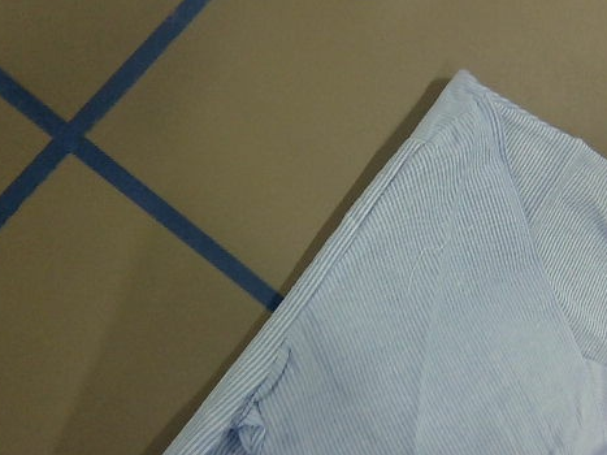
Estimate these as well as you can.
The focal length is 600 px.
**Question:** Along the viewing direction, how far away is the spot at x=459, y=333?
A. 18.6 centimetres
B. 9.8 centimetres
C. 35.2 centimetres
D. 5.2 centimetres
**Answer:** C.

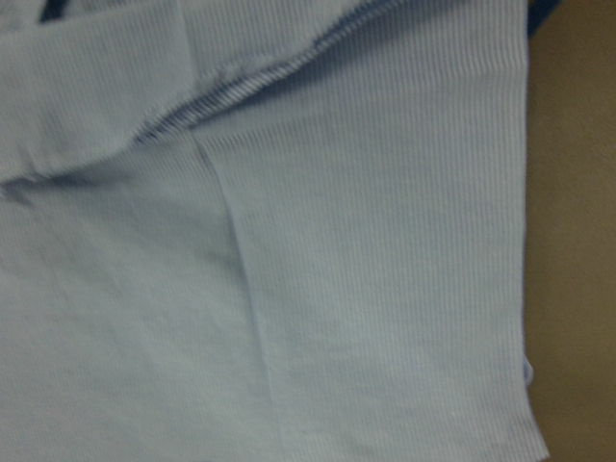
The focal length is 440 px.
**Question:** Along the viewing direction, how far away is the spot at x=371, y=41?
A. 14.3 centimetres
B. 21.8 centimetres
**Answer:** B.

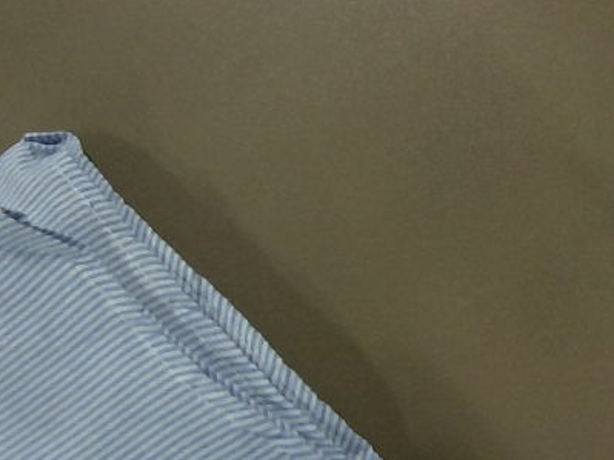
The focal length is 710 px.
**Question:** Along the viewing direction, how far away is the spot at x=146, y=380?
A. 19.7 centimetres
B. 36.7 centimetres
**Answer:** A.

